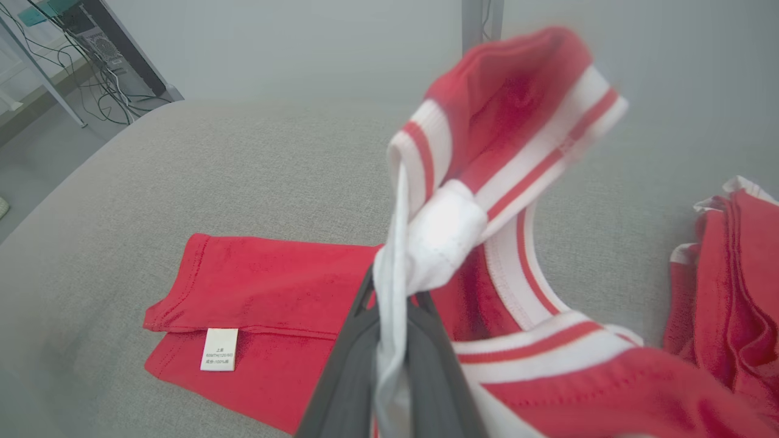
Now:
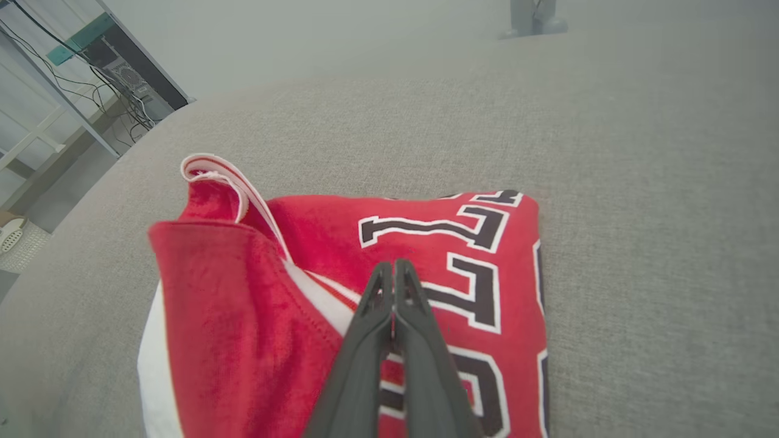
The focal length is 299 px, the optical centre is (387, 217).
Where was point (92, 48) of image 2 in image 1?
[68, 14]
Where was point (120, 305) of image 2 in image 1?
[118, 285]
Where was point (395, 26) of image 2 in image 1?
[367, 59]
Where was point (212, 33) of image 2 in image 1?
[198, 32]
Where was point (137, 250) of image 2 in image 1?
[131, 242]
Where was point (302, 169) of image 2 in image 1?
[271, 197]
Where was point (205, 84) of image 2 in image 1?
[184, 74]
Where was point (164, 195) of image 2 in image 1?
[153, 197]
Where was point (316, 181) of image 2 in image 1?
[280, 210]
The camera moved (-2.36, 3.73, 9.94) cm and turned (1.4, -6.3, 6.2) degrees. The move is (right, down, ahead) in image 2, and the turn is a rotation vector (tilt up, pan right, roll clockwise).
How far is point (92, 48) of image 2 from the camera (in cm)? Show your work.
Same point in image 1: (68, 14)
Lens distortion: too large to triangulate
Estimated depth ≈ 102.1 cm
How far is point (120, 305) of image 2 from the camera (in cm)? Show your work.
Same point in image 1: (118, 285)
Lens distortion: too large to triangulate
Estimated depth ≈ 23.3 cm
